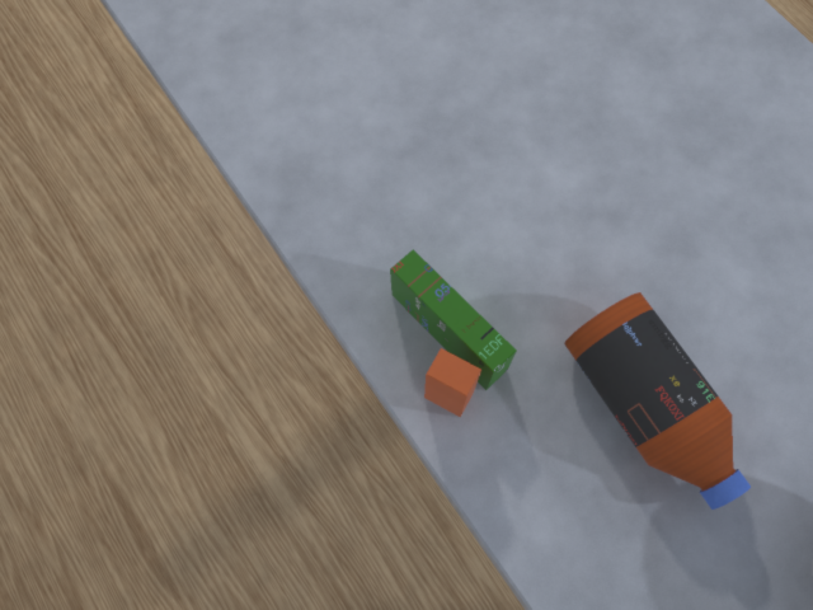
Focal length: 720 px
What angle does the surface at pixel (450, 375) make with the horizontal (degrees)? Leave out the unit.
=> 0
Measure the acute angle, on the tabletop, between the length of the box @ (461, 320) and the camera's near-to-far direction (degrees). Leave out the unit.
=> 41
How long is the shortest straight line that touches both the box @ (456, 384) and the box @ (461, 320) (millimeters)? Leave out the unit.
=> 8
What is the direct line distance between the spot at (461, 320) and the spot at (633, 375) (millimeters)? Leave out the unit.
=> 121
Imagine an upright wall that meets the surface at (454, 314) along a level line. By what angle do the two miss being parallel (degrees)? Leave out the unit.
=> 90
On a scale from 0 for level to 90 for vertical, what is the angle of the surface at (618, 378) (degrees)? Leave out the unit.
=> 49
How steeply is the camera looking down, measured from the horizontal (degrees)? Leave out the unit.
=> 70
